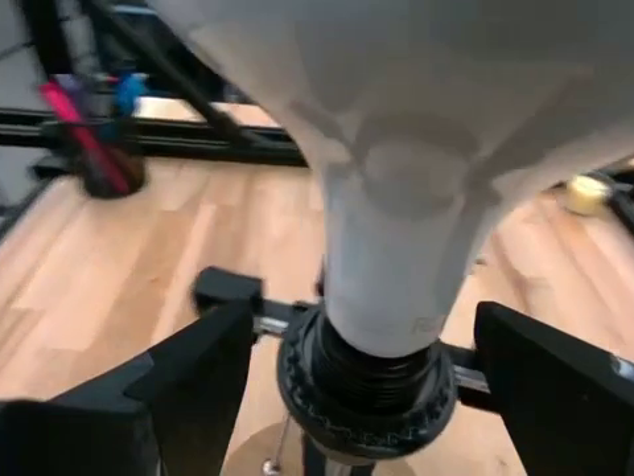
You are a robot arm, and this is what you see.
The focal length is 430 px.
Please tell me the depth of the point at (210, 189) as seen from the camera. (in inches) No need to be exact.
Around 20 inches
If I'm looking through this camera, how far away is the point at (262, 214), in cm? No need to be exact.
Around 49 centimetres
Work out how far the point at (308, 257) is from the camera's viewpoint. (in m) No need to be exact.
Around 0.44 metres
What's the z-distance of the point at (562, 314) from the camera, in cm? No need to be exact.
Around 40 centimetres
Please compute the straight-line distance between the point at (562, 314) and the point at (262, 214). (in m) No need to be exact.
Around 0.33 metres
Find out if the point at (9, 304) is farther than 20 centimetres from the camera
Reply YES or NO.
YES
